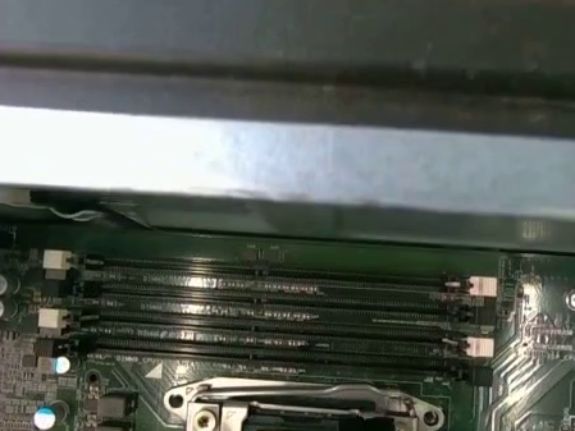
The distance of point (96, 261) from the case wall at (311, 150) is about 7 in.
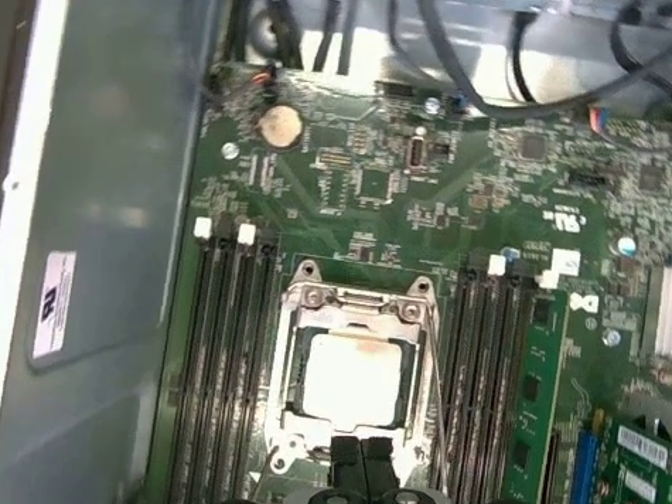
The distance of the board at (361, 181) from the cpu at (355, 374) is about 4 in.
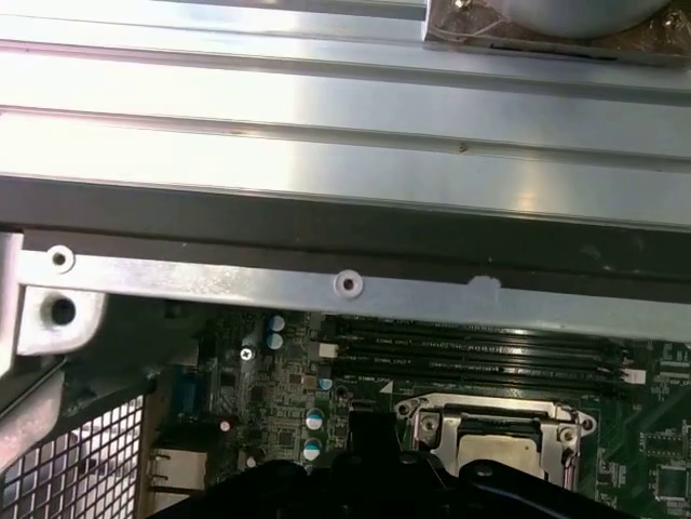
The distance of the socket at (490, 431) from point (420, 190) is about 5 in.
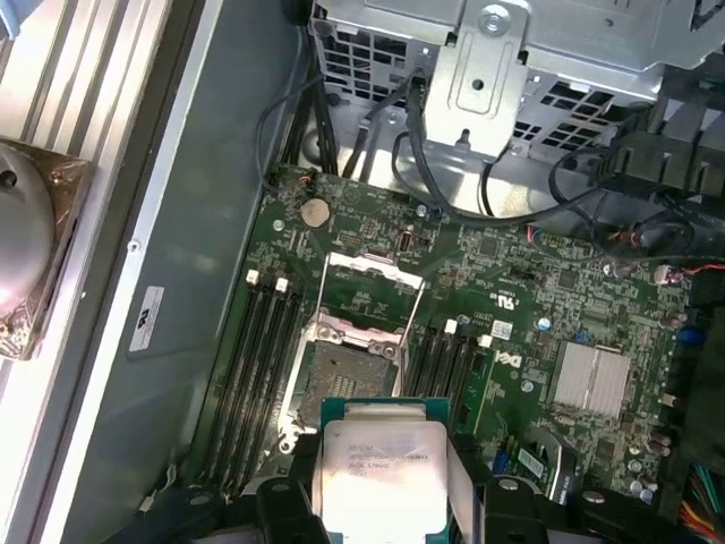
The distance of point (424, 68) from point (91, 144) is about 10 in.
